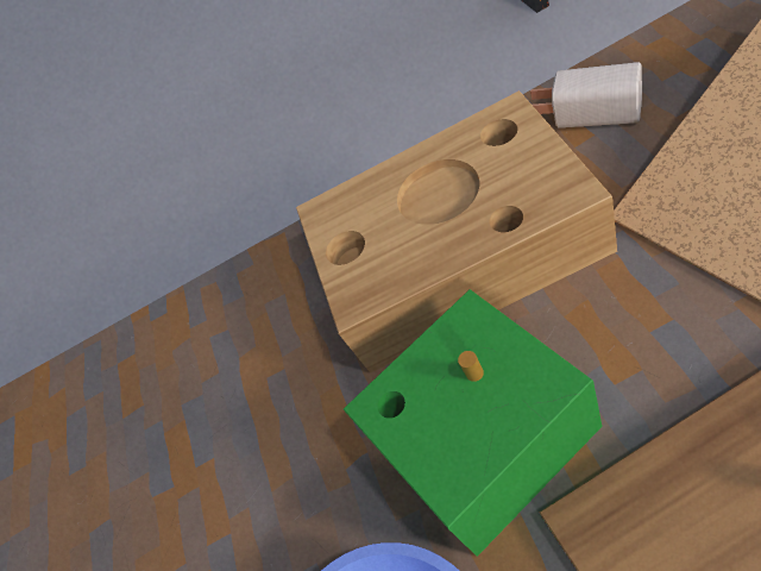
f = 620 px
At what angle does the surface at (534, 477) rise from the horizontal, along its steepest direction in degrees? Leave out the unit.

90

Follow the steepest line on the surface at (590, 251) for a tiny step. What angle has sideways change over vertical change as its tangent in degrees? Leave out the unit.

0

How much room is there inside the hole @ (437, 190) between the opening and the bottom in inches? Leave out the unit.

0.2

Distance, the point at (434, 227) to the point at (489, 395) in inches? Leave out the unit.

3.7

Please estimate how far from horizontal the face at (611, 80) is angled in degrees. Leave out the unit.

3

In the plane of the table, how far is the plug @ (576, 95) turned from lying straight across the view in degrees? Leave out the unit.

17

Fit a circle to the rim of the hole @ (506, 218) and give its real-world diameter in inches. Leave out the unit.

0.6

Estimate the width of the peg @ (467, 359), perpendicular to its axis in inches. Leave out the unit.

0.3

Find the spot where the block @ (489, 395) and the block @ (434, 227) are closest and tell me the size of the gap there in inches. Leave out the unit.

0.5

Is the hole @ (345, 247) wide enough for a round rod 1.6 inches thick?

no

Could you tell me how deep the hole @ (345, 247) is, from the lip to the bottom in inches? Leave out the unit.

0.5

